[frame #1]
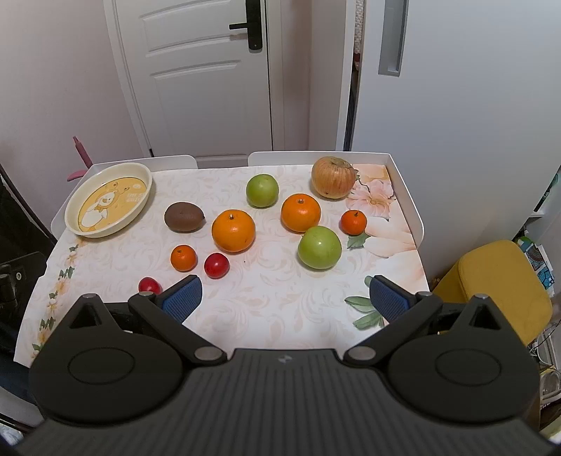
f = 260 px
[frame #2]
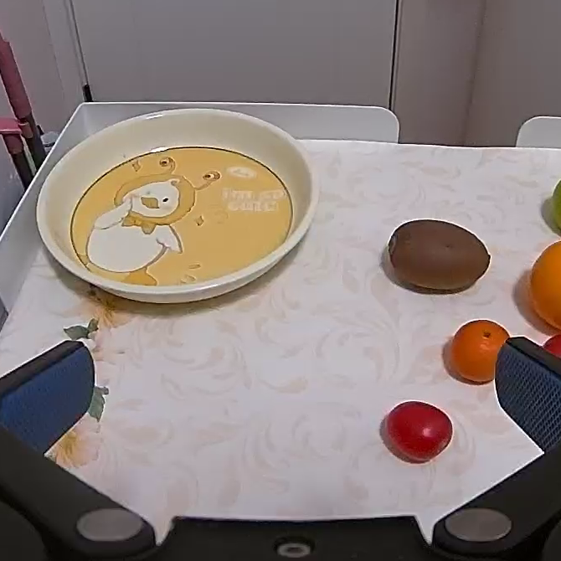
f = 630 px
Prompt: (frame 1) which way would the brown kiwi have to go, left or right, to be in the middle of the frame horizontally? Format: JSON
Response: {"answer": "right"}

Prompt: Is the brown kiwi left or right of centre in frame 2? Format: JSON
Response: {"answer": "right"}

